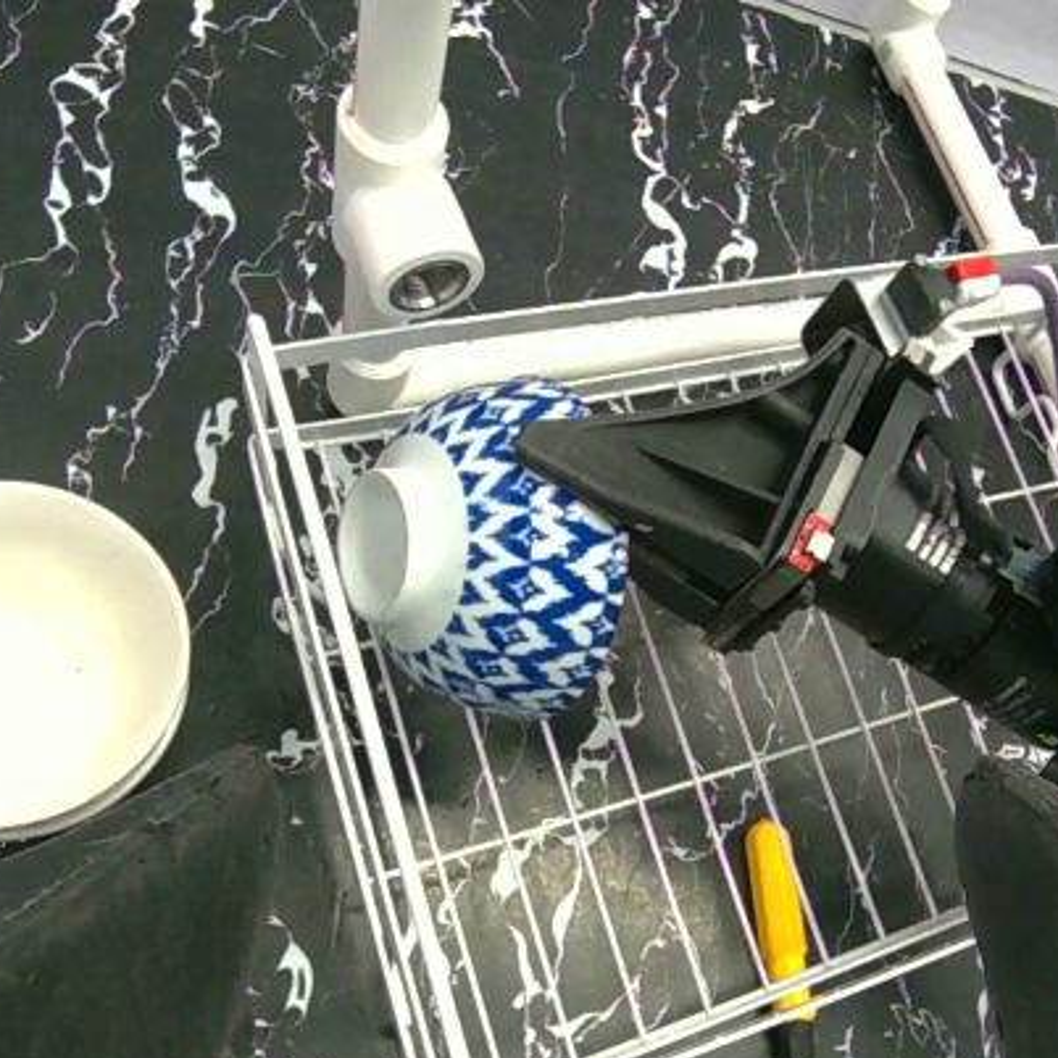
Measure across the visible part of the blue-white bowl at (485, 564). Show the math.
Physical span: about 10.4 cm
Edge pixels: (438, 401), (529, 717)
Span in pixels = sqrt((529 - 438)^2 + (717 - 401)^2) = 329 px
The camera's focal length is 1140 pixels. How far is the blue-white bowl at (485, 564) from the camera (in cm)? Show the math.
Distance from the camera = focal length * physical span / span in pixels = 1140 * 10.4 / 329 = 36.0 cm
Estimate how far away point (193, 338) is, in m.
0.492
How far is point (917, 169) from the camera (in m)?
0.652
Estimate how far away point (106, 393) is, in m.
0.473
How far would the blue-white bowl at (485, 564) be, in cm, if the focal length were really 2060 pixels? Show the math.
Distance from the camera = focal length * physical span / span in pixels = 2060 * 10.4 / 329 = 65.1 cm
